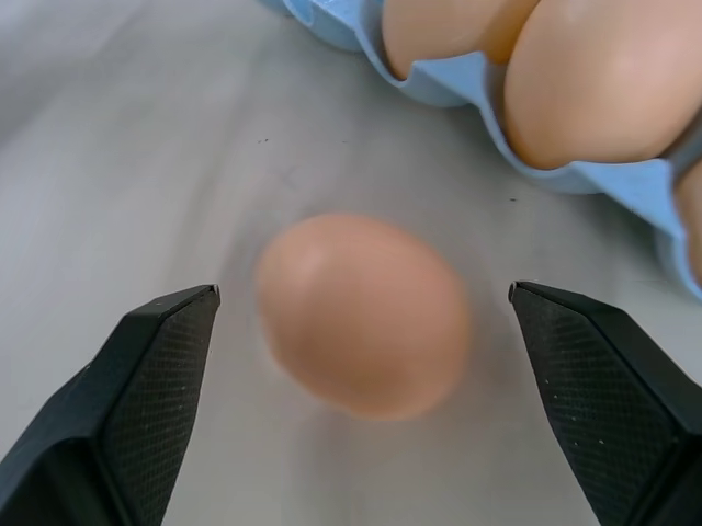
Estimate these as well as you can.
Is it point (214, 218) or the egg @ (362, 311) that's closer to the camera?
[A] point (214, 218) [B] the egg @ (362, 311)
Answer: [B] the egg @ (362, 311)
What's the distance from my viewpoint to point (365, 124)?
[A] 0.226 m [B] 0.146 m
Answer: [B] 0.146 m
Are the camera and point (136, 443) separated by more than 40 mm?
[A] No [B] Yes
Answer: [B] Yes
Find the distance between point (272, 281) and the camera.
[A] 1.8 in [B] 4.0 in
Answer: [B] 4.0 in
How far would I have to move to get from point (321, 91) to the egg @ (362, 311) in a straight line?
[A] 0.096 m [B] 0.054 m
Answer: [A] 0.096 m
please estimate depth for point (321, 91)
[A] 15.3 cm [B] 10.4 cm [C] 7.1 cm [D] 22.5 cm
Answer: [A] 15.3 cm
